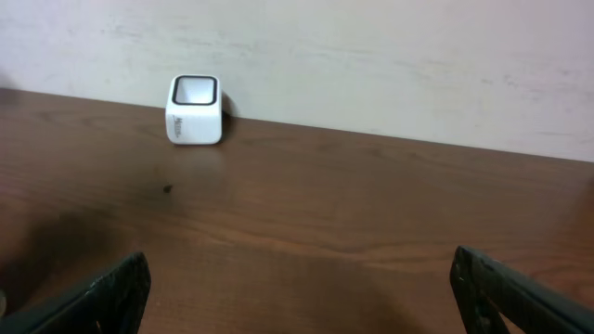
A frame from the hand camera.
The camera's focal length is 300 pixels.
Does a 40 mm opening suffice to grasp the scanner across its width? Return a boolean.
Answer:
false
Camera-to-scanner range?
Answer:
approx. 471 mm
